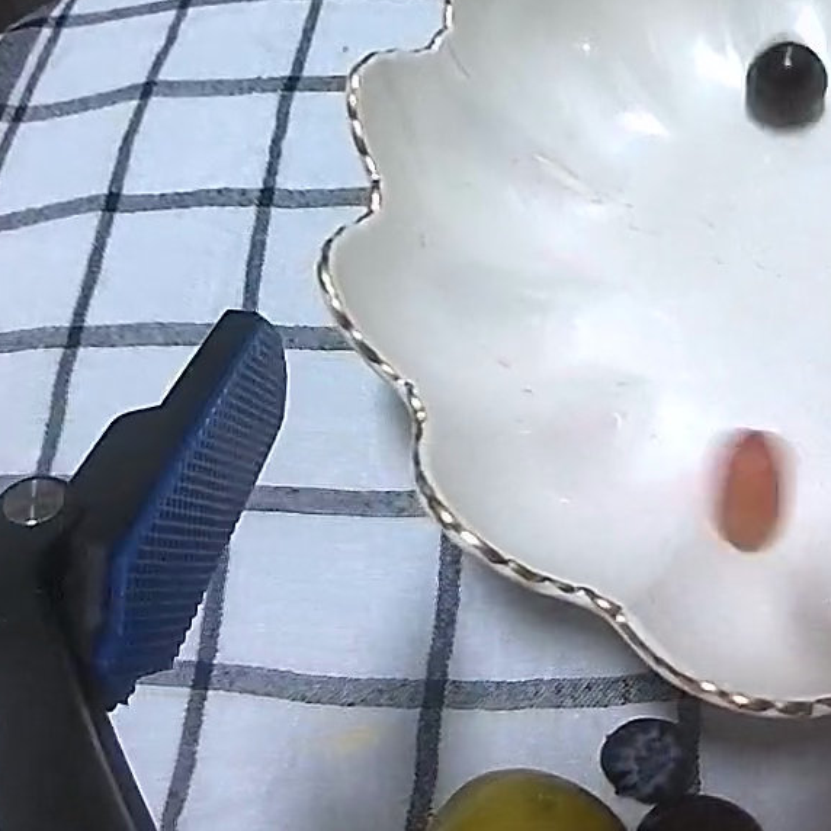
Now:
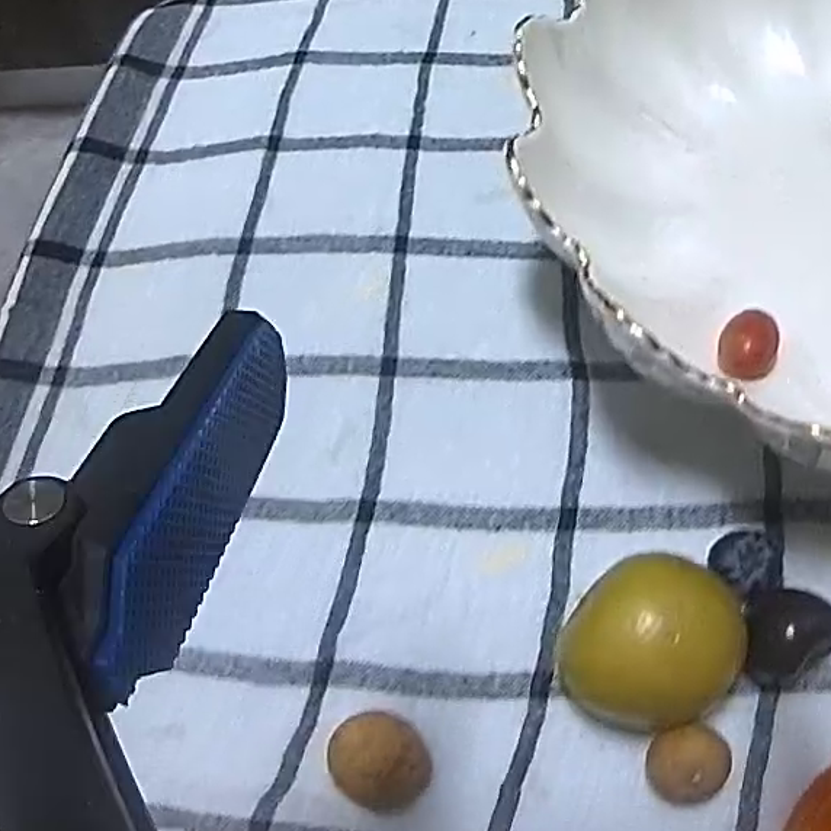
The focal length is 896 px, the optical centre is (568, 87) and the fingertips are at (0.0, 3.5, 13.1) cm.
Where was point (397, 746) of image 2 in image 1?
out of view
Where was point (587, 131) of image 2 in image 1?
[456, 190]
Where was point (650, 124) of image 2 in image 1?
[546, 170]
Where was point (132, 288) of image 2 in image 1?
out of view
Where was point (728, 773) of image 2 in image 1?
out of view
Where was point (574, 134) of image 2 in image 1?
[437, 197]
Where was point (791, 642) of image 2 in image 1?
out of view
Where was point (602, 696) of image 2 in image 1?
out of view
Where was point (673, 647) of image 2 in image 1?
out of view
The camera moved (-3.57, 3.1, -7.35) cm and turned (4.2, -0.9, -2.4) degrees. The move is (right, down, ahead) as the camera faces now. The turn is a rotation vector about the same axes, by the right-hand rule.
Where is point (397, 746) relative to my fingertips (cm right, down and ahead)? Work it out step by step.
Same point in image 1: out of view, so can't triangulate
Depth: about 17.2 cm
Right of the camera: about -4.1 cm
Down from the camera: about 16.1 cm
From the fingertips = (right, down, depth) - fingertips = (-4.1, 16.1, 17.2) - (0.0, 3.5, 13.1) = (-4.1, 12.6, 4.1) cm
Would the fingertips close on that exact spot? no
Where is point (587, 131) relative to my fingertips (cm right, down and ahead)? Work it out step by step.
Same point in image 1: (456, 190)
Lens distortion: small
With the camera's turn undone = (456, 190) rotated by (-4.2, 0.9, 2.4) degrees = (463, 252)
Disparity in x = 463 - 587 = -124 px
Pixels from centre = 463 - 568 = -105 px
Depth = (focal length * move right - pixels from centre * move ahead) / disparity = (896 * (-3.57) - (-105) * (-7.35)) / (-124) = (-3198.72 - 771.75) / (-124) = -3970.47 / (-124) = 32.0 cm
Right of the camera = (x - centre x) * depth / focal length = (587 - 568) * 32.0 / 896 = 0.7 cm
Down from the camera = (y - centre y) * depth / focal length = (131 - 87) * 32.0 / 896 = 1.6 cm
From the fingertips = (right, down, depth) - fingertips = (0.7, 1.6, 32.0) - (0.0, 3.5, 13.1) = (0.7, -1.9, 18.9) cm
Would the fingertips close on that exact spot? no
